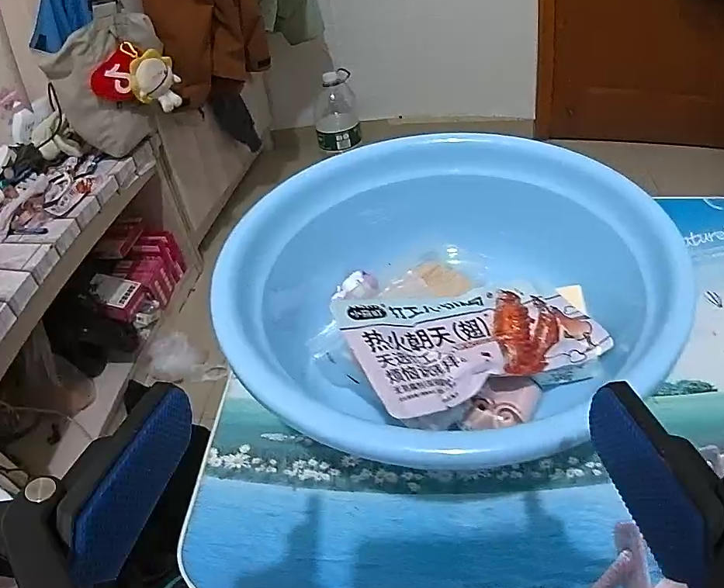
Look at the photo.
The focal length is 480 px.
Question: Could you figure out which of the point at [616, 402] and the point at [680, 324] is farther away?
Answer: The more distant is the point at [680, 324].

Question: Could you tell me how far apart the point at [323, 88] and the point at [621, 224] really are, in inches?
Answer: ~61.8 inches

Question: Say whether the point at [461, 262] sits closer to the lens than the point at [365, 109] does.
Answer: yep

